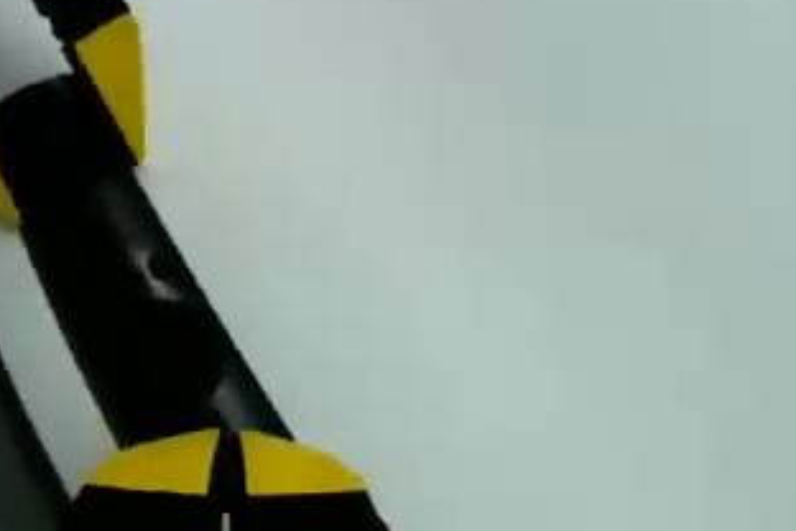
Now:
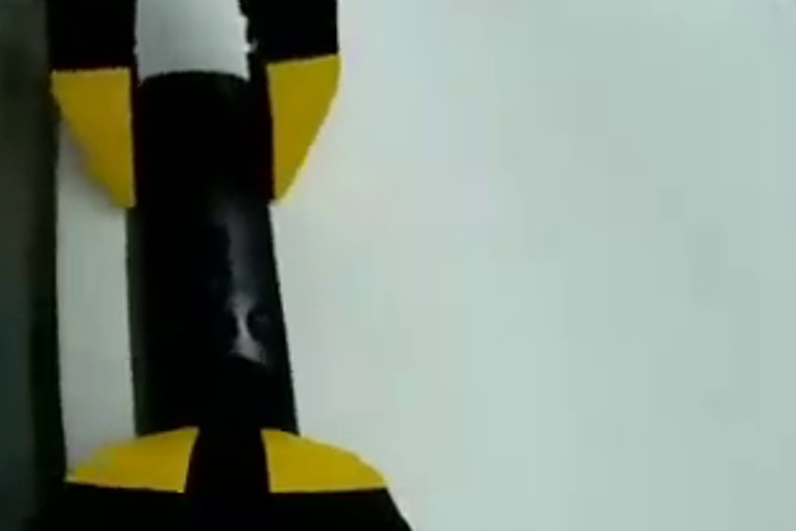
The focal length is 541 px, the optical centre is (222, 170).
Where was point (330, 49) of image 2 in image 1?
[120, 10]
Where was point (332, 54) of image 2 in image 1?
[125, 14]
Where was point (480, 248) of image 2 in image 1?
[346, 136]
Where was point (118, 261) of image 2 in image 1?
[25, 279]
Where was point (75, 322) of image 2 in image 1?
[9, 348]
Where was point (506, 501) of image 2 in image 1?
[476, 350]
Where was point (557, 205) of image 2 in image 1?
[407, 71]
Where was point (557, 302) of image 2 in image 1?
[442, 155]
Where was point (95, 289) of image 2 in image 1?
[15, 312]
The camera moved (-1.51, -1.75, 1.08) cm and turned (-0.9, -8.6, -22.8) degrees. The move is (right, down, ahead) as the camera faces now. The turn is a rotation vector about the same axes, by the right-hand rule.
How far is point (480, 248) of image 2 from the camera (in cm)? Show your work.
Same point in image 1: (346, 136)
Lens distortion: too large to triangulate
Depth ≈ 16.4 cm
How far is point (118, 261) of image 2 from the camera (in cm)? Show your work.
Same point in image 1: (25, 279)
Lens distortion: too large to triangulate
Depth ≈ 15.9 cm
